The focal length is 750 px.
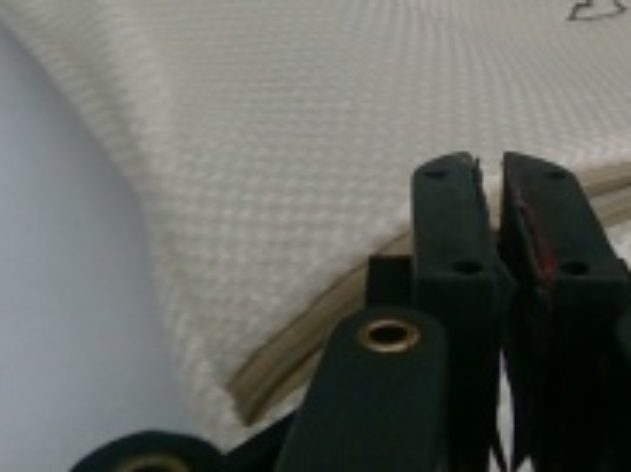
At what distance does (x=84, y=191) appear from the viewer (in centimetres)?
24.4

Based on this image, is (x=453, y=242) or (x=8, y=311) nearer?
(x=453, y=242)

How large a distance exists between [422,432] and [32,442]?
157 mm

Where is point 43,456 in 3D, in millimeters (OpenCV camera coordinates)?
(-64, 52, 194)

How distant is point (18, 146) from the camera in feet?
0.824

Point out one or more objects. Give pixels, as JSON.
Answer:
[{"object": "mesh", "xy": [253, 87]}]

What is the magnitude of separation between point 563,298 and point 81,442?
0.495 ft

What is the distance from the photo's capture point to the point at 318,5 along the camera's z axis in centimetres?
24.4

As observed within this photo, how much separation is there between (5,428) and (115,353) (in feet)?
0.101

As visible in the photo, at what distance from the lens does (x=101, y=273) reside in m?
0.226

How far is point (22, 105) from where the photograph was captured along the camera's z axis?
0.860 feet

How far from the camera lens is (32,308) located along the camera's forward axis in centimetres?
21.7

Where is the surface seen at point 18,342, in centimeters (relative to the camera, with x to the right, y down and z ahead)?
(-7.7, 2.7, 21.1)

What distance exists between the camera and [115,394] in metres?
0.205

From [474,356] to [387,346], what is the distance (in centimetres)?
1.3

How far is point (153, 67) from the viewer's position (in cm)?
21.6

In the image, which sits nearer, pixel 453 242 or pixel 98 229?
pixel 453 242
